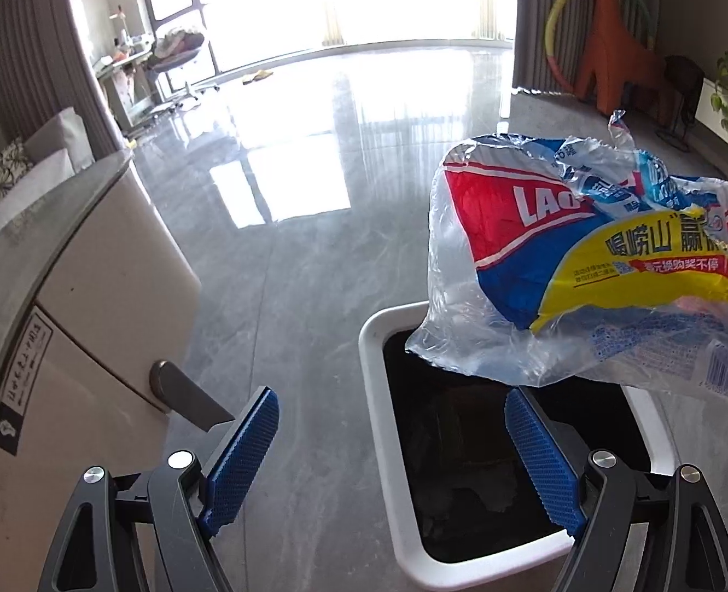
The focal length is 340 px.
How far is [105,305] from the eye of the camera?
0.889 ft

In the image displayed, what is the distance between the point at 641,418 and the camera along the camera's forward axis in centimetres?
16.4

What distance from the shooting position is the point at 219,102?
6.960ft

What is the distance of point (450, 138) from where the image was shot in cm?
107.3

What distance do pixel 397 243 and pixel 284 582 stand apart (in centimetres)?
68.6

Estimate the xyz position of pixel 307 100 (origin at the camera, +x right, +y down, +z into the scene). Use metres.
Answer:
(-0.336, -1.097, 1.646)

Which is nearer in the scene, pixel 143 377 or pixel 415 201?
pixel 143 377

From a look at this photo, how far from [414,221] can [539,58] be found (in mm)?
1391

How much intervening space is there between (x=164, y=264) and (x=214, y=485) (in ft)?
1.317

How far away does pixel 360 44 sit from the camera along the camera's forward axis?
2.626 m

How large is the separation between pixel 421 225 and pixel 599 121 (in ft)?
4.069

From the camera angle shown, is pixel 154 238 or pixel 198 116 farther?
pixel 198 116

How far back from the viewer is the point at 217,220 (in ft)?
3.074

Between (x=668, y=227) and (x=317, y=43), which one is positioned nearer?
(x=668, y=227)

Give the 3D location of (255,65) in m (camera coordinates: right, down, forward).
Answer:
(-1.159, -2.355, 2.734)

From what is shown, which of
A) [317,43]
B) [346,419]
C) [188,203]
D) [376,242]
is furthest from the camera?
[317,43]

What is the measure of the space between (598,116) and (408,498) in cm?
183.2

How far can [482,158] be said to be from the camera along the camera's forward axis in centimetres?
12.8

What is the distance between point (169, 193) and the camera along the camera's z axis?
1.172 metres

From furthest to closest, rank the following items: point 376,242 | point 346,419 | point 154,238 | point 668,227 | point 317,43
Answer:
point 317,43 → point 376,242 → point 346,419 → point 154,238 → point 668,227

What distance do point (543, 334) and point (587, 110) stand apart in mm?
1838

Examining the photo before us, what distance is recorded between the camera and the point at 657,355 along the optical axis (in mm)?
99

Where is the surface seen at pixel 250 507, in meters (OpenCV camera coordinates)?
(-0.181, 0.321, 0.423)
